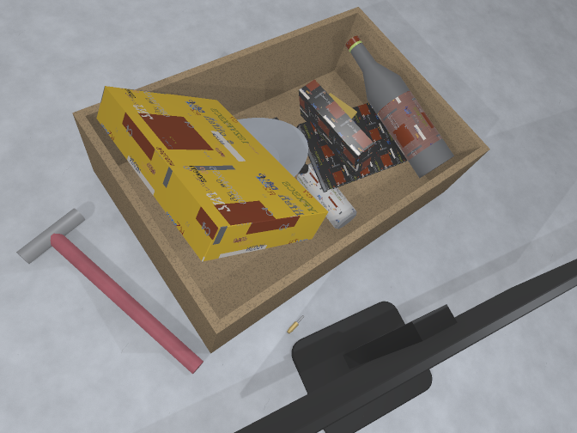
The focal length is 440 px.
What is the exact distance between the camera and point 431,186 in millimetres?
756

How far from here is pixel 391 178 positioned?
955 mm

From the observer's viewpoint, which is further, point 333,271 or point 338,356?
point 333,271

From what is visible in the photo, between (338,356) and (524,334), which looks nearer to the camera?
(338,356)

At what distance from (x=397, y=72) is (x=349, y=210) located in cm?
31.0

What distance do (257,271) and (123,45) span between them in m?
0.581

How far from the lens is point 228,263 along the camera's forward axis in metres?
0.801

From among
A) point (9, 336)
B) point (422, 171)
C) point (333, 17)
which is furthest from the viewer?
point (333, 17)

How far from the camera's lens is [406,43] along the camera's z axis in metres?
1.156

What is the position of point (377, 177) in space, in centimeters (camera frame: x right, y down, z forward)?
(19.2, -8.4, 94.9)

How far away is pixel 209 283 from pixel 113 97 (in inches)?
13.44

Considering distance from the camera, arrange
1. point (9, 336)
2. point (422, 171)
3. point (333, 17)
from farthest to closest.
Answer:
point (333, 17) > point (422, 171) > point (9, 336)

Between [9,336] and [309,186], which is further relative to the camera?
[309,186]

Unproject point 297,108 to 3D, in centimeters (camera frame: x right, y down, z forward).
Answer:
(2.0, -24.0, 98.5)

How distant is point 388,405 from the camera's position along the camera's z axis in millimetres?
743

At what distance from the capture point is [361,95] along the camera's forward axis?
102.4 centimetres

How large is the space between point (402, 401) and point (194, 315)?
38.3 centimetres

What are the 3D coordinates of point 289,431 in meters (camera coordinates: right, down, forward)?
(0.001, 0.145, 0.298)

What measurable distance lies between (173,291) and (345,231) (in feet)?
1.140

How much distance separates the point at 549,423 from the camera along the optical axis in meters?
0.795

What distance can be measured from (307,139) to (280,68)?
17.9 cm

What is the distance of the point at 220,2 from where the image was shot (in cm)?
108.1

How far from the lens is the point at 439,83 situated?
1116mm
